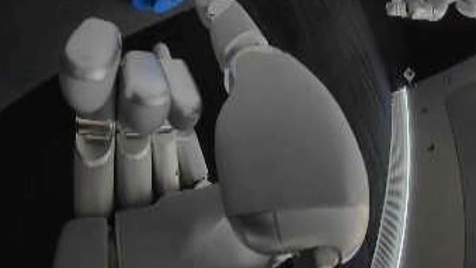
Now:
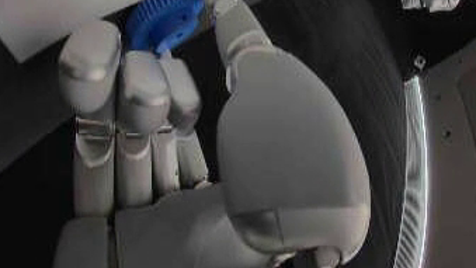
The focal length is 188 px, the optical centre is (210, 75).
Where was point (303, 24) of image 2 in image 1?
[295, 19]
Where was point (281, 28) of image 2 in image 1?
[272, 20]
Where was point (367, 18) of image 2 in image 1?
[358, 23]
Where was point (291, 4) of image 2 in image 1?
out of view
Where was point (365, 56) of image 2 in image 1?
[353, 58]
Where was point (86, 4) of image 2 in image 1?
out of view
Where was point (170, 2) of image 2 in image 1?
out of view
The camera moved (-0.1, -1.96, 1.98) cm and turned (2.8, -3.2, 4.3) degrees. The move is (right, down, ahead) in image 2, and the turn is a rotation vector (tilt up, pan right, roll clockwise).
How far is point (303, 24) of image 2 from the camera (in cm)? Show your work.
In image 1: (295, 19)
Lens distortion: too large to triangulate
Estimated depth ≈ 98.6 cm
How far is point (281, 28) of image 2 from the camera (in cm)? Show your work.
In image 1: (272, 20)
Lens distortion: too large to triangulate
Estimated depth ≈ 89.3 cm
